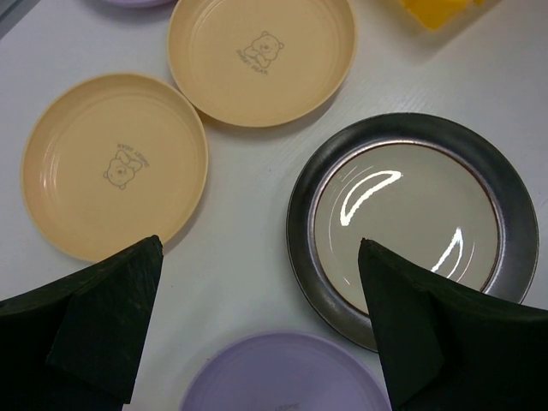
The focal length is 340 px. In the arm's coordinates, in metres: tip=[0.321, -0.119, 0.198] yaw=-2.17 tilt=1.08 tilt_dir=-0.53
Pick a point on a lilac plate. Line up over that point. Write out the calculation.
Lilac plate: at (272, 372)
Spot straight below the gripper: (291, 262)
Offset right in the picture: about -0.021 m
Offset up in the picture: about -0.100 m
Picture right, in the arm's axes = (cos(yaw), sin(yaw)) = (cos(-2.17), sin(-2.17)) = (-0.564, -0.826)
Picture up, in the arm's axes = (-sin(yaw), cos(yaw)) = (0.826, -0.564)
Move = offset right * picture right + offset up * picture up = -0.021 * (-0.564, -0.826) + (-0.100) * (0.826, -0.564) = (-0.071, 0.074) m
Goal = tip + move = (0.321, -0.119) + (-0.071, 0.074) = (0.250, -0.045) m
Length of the move = sqrt((-0.071)^2 + 0.074^2) = 0.103 m
Lined up to begin with (within 0.02 m)? 0.103 >= 0.02, so no
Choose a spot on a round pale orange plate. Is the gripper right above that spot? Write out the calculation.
Round pale orange plate: at (115, 164)
Spot straight below the gripper: (291, 262)
Offset right in the picture: about -0.190 m
Offset up in the picture: about 0.105 m
Picture right, in the arm's axes = (cos(yaw), sin(yaw)) = (cos(-2.17), sin(-2.17)) = (-0.564, -0.826)
Picture up, in the arm's axes = (-sin(yaw), cos(yaw)) = (0.826, -0.564)
Move = offset right * picture right + offset up * picture up = -0.190 * (-0.564, -0.826) + 0.105 * (0.826, -0.564) = (0.194, 0.098) m
Goal = tip + move = (0.321, -0.119) + (0.194, 0.098) = (0.515, -0.021) m
Length of the move = sqrt(0.194^2 + 0.098^2) = 0.217 m
Lined up (within 0.02 m)? 0.217 >= 0.02, so no
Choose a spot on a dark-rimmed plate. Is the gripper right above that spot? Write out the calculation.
Dark-rimmed plate: at (429, 132)
Spot straight below the gripper: (291, 262)
Offset right in the picture: about 0.133 m
Offset up in the picture: about 0.120 m
Picture right, in the arm's axes = (cos(yaw), sin(yaw)) = (cos(-2.17), sin(-2.17)) = (-0.564, -0.826)
Picture up, in the arm's axes = (-sin(yaw), cos(yaw)) = (0.826, -0.564)
Move = offset right * picture right + offset up * picture up = 0.133 * (-0.564, -0.826) + 0.120 * (0.826, -0.564) = (0.024, -0.178) m
Goal = tip + move = (0.321, -0.119) + (0.024, -0.178) = (0.345, -0.297) m
Length of the move = sqrt(0.024^2 + (-0.178)^2) = 0.180 m
Lined up (within 0.02 m)? 0.180 >= 0.02, so no
